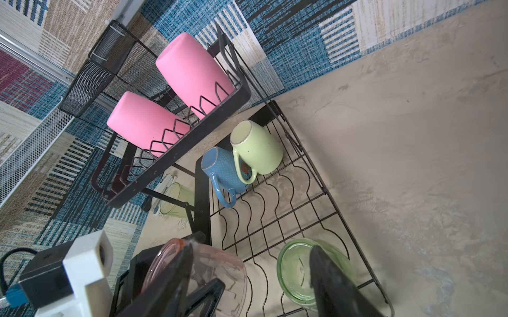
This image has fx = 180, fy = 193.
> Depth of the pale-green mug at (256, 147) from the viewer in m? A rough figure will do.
About 0.35 m.
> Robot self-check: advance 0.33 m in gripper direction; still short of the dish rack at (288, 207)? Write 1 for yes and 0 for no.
0
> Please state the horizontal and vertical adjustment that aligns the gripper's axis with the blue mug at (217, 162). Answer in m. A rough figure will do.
0.07 m to the left, then 0.09 m down.
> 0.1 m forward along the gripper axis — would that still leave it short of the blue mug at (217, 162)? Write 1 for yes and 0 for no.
1
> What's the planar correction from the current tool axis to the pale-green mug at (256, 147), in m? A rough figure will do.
0.01 m to the right, then 0.05 m down.
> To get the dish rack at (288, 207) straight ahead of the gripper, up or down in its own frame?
Down.
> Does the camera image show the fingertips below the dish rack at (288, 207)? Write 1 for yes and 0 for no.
1.
